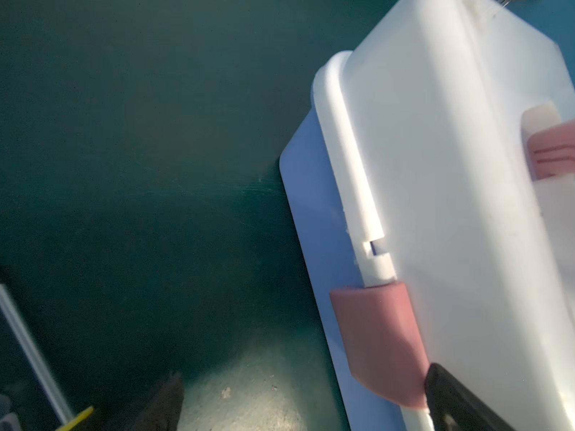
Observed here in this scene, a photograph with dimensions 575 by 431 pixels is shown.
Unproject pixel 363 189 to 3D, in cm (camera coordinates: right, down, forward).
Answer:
(3.2, -1.0, 9.8)

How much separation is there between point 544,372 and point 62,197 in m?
0.20

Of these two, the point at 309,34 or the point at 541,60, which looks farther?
the point at 309,34

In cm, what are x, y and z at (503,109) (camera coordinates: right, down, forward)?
(6.7, -3.1, 7.2)

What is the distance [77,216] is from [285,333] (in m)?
0.13

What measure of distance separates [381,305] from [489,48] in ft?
0.30

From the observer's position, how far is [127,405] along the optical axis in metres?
0.12

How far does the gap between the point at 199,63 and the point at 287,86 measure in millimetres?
67

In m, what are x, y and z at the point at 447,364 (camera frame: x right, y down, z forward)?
(0.058, 0.050, 0.081)

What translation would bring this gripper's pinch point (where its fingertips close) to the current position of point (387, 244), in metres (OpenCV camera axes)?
(0.035, -0.045, 0.005)

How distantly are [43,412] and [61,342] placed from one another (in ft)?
0.08

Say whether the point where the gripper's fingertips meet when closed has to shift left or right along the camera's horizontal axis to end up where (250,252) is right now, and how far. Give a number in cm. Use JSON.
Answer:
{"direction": "left", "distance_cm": 2.9}

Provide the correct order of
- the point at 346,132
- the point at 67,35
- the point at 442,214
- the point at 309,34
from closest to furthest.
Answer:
1. the point at 442,214
2. the point at 346,132
3. the point at 67,35
4. the point at 309,34

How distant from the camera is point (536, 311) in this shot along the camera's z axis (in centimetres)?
6.2

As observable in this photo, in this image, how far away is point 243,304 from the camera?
14.9cm

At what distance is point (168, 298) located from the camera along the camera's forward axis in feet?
0.44

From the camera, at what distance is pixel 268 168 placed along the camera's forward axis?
17.8 centimetres

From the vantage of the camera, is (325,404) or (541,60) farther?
(325,404)

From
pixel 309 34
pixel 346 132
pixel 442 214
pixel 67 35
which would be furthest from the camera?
pixel 309 34

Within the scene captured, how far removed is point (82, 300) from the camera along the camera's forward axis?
119 millimetres

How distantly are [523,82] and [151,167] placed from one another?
0.18 metres

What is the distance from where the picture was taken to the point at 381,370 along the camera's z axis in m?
0.10

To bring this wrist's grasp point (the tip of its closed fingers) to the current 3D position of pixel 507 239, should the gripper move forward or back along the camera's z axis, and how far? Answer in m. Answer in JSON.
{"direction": "back", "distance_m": 0.027}

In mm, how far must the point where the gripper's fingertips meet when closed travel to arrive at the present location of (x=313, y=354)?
76

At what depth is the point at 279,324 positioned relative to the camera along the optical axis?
6.07 inches

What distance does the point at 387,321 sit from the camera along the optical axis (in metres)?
0.09

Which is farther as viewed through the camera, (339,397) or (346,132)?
(339,397)
